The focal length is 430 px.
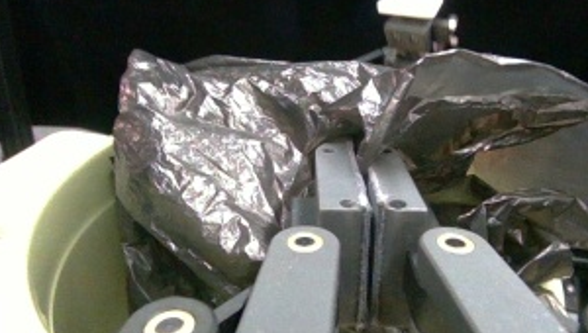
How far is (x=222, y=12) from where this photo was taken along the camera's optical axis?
4.257 ft

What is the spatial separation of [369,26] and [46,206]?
3.909 ft

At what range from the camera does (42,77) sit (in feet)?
5.01

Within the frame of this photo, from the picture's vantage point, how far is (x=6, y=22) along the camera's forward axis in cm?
134.3

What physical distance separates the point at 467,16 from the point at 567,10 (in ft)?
0.88

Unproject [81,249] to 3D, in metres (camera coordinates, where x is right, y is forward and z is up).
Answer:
(-0.095, 0.196, -0.037)

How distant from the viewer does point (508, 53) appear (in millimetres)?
1196

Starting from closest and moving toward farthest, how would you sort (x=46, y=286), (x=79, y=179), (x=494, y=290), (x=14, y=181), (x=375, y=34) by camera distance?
(x=494, y=290) < (x=46, y=286) < (x=79, y=179) < (x=14, y=181) < (x=375, y=34)

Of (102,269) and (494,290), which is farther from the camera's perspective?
(102,269)

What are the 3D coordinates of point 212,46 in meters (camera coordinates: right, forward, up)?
(-0.259, 1.356, 0.388)

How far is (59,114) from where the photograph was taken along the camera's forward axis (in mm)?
1601

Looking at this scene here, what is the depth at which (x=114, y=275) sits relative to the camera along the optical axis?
216 mm

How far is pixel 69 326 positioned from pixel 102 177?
0.228 feet

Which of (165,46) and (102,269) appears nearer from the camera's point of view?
(102,269)

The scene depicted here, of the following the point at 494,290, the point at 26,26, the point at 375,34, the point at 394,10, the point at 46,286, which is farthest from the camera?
the point at 26,26

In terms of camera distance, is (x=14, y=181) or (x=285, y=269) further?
(x=14, y=181)

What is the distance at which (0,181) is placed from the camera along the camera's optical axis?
0.53 meters

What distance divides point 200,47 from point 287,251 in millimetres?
1388

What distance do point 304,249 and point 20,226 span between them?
486mm

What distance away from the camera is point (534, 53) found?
3.882 ft

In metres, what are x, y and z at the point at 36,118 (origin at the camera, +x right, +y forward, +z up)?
(-0.966, 1.624, 0.182)

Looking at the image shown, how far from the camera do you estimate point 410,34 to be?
1.177ft

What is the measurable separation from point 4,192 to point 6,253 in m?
0.12
